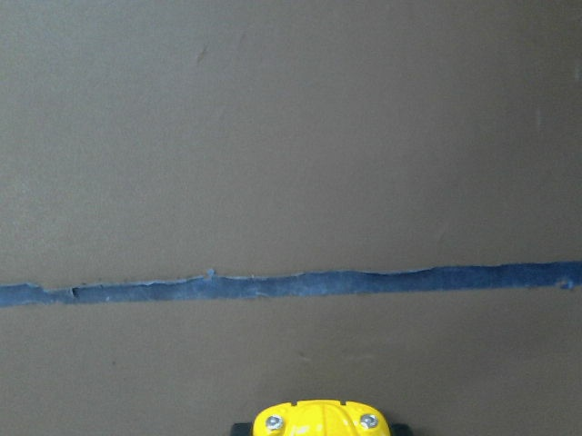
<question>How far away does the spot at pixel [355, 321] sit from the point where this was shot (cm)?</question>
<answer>16.6</answer>
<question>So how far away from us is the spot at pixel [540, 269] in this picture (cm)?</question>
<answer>17.3</answer>
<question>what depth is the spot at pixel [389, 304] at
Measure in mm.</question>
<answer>169</answer>
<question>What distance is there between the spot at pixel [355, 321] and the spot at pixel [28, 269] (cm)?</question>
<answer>13.2</answer>
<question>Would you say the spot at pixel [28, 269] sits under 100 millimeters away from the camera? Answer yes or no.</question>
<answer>No.</answer>
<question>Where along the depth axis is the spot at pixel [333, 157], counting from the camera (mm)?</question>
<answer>184</answer>
